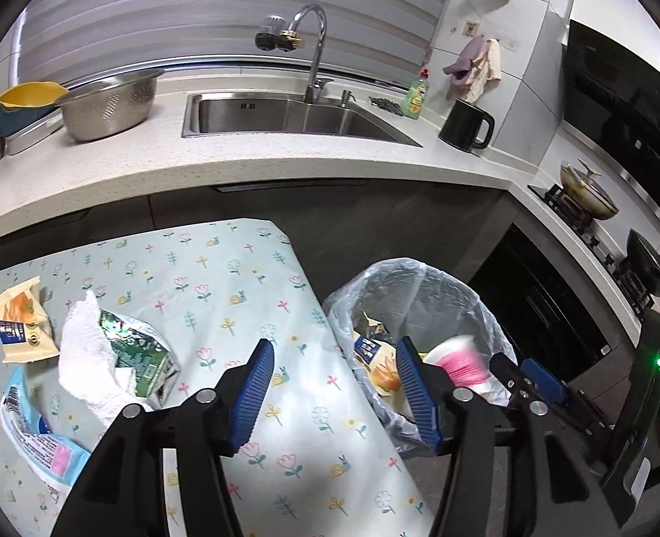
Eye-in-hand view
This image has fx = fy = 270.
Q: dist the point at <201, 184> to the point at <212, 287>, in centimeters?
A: 18.0 centimeters.
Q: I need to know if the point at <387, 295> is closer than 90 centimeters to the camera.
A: Yep.
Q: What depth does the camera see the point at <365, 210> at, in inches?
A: 23.0 inches.
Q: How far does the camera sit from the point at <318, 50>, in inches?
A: 24.5 inches.
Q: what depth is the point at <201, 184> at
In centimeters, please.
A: 36.1 centimeters.
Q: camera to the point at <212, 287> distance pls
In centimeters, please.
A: 27.9 centimeters.
